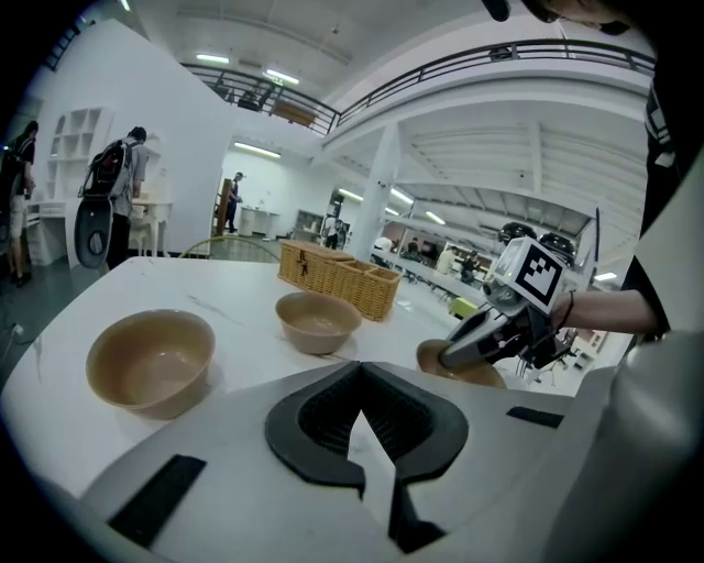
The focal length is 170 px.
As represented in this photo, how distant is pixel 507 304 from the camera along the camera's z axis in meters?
0.156

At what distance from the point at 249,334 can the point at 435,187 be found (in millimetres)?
1915

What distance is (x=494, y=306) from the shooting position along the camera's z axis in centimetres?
18.3

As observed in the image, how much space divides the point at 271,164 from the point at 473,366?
550.1 cm

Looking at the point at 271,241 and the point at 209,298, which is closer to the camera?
the point at 209,298

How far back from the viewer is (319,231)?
5299 mm

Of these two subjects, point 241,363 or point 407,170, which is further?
point 407,170

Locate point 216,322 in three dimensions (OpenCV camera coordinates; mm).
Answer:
(-197, 61, 190)

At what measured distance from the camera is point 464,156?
2.061 meters

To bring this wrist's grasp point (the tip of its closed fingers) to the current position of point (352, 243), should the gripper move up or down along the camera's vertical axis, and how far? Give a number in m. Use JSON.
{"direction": "up", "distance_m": 0.519}

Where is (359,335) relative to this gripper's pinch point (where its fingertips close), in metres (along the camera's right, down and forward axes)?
(-0.003, 0.041, 0.159)

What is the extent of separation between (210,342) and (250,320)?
119 millimetres

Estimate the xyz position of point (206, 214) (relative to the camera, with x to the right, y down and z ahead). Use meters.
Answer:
(-1.984, -0.860, 1.681)

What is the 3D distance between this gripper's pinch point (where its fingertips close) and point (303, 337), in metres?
0.096

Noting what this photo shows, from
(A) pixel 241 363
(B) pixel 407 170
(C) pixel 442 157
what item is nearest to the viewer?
(A) pixel 241 363

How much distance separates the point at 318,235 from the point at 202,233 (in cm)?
371.8

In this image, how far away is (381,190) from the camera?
72.71 inches

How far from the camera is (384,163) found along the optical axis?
5.687 feet

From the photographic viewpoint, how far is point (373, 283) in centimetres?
31.3

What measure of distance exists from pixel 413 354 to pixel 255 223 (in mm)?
5060

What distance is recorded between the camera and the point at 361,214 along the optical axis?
2.003 m

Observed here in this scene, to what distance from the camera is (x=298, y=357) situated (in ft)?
0.617

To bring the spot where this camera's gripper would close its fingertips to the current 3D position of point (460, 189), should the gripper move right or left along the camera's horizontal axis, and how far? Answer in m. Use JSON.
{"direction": "right", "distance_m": 0.955}

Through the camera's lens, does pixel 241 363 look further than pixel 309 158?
No

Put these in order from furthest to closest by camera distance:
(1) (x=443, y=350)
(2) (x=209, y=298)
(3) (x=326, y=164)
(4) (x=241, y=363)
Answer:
(3) (x=326, y=164), (2) (x=209, y=298), (1) (x=443, y=350), (4) (x=241, y=363)

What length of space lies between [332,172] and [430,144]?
11.489ft

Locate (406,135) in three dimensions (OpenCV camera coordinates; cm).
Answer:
(66.2, -189.4, 173.1)
